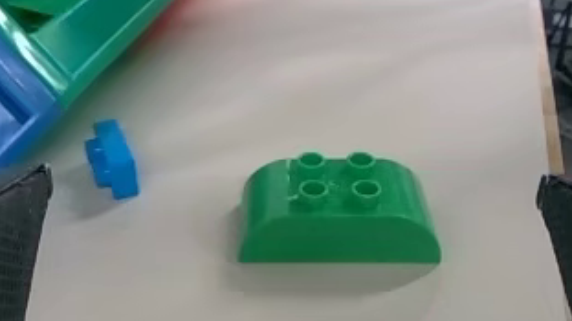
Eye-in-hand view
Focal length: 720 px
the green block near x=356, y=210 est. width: 3.4cm
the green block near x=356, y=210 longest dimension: 5.8cm
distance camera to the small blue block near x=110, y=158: 25.8cm
